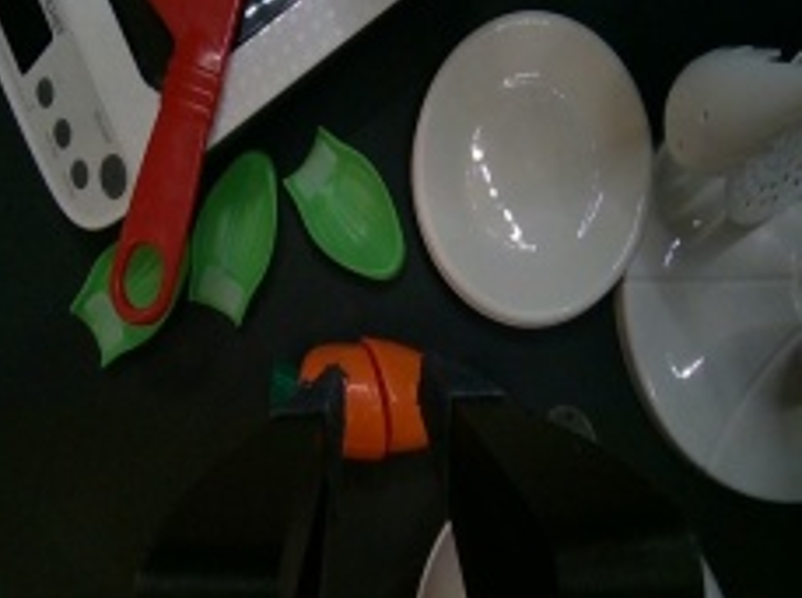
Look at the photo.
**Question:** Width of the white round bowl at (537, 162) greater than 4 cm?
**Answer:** Yes

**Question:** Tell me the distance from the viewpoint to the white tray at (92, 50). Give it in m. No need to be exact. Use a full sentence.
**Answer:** The camera sees the white tray at (92, 50) at a depth of 0.23 m.

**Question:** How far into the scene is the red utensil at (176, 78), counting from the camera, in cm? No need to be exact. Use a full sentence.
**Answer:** The depth of the red utensil at (176, 78) is 21 cm.

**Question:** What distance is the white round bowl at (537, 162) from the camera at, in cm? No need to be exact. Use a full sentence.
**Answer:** The white round bowl at (537, 162) sits 23 cm from the camera.

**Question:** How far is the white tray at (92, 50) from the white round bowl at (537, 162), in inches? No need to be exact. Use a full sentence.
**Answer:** A string stretched from the white tray at (92, 50) to the white round bowl at (537, 162) would measure 7 in.

